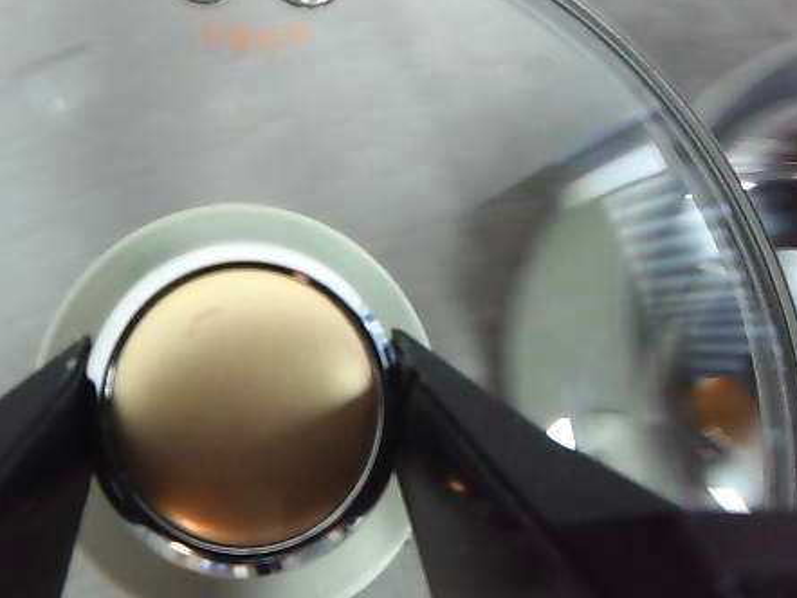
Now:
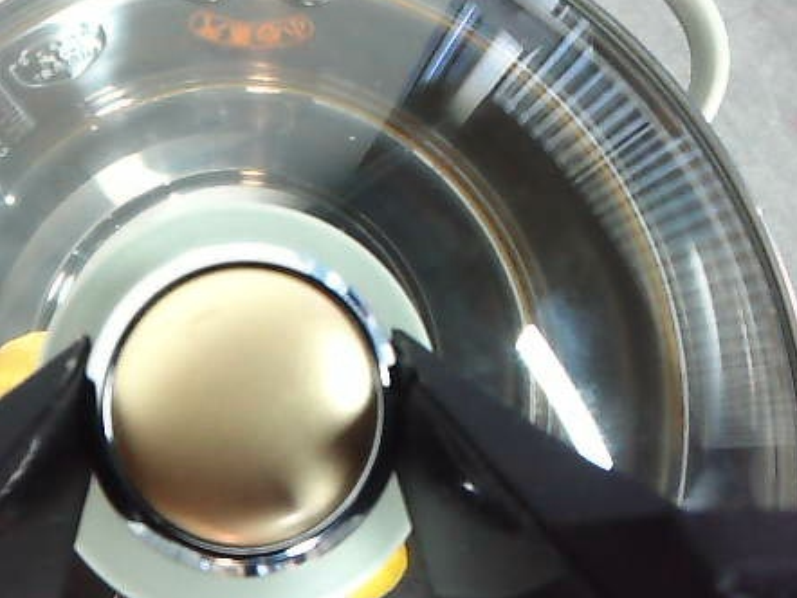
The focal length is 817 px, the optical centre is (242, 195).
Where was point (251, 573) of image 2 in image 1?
moved
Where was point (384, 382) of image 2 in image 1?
moved
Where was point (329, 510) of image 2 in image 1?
moved
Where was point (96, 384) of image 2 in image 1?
moved
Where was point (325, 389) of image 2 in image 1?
moved
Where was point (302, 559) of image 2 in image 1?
moved
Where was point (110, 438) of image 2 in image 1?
moved
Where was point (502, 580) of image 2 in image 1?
on the gripper
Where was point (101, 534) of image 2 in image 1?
moved
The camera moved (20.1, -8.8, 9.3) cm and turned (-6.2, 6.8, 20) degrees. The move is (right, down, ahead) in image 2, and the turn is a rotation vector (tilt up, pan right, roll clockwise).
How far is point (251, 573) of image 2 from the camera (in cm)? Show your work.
Same point in image 1: it moved, so can't triangulate
Estimated depth ≈ 10.5 cm
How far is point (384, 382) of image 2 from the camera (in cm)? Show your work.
Same point in image 1: it moved, so can't triangulate
Estimated depth ≈ 11.1 cm
